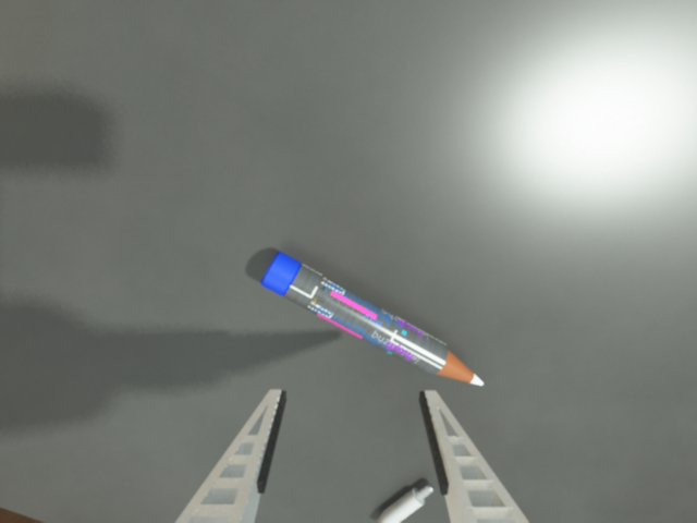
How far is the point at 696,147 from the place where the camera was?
0.517 feet

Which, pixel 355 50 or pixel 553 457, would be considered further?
pixel 553 457

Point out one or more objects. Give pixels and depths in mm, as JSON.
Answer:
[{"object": "plug", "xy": [405, 505], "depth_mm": 219}, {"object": "marker", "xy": [363, 318], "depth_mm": 167}]

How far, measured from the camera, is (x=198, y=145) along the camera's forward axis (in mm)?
159

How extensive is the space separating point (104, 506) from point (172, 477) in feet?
0.177

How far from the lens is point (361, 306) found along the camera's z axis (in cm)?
16.8

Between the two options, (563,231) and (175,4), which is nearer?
(175,4)

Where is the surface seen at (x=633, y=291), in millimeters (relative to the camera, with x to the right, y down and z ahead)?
(141, 15, 180)

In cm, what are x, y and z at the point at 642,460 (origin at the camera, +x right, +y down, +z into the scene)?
(17.5, 11.8, 21.7)

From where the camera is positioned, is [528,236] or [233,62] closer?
[233,62]

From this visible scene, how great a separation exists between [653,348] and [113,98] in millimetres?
285

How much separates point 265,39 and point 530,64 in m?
0.107

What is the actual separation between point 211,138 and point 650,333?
23.6cm

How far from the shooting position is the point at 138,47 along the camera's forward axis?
146 millimetres

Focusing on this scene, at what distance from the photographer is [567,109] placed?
0.153 metres

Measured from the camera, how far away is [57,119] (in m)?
0.155

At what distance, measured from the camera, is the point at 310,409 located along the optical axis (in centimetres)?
20.6

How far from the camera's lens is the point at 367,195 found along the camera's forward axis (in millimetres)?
165
